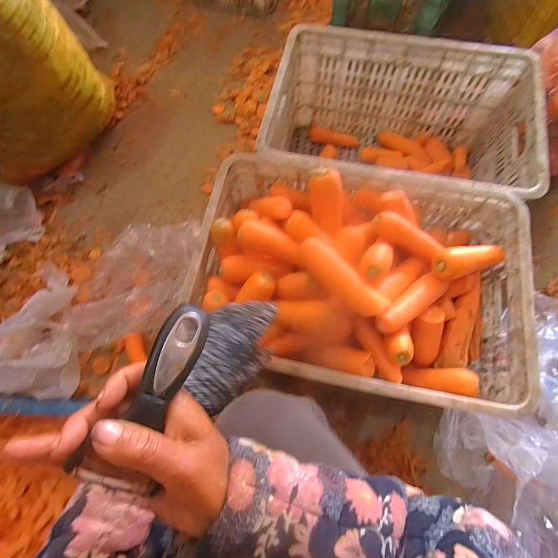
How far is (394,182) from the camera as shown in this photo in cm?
53.6

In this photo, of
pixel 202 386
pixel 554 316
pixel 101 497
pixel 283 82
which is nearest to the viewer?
pixel 101 497

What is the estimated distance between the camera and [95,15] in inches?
39.58

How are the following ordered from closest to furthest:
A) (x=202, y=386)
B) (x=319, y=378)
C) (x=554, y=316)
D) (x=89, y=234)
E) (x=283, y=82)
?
(x=202, y=386) → (x=319, y=378) → (x=283, y=82) → (x=554, y=316) → (x=89, y=234)

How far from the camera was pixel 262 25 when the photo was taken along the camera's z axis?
39.66 inches

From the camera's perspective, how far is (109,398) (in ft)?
0.66

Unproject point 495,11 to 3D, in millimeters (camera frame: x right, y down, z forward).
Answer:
(576, -713, 829)

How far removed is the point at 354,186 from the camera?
556 mm

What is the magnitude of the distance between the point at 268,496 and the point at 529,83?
0.81m

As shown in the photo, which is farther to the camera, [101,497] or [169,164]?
[169,164]

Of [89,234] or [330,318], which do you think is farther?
[89,234]

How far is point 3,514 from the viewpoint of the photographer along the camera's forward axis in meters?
0.49

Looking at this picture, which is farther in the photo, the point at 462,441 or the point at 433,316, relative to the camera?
the point at 462,441

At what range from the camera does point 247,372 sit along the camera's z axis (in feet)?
1.21

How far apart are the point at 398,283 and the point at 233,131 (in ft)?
2.25

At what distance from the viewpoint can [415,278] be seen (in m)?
0.51

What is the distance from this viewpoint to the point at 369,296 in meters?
0.41

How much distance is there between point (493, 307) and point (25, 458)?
621 millimetres

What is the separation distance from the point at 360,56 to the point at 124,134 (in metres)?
0.67

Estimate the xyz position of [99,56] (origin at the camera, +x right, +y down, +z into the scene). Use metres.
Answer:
(-0.572, -0.709, 0.994)

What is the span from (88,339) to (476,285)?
2.668 ft

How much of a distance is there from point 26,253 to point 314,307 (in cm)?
79.4

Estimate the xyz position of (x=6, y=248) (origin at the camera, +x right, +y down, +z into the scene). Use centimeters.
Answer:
(-69.2, -7.7, 79.2)
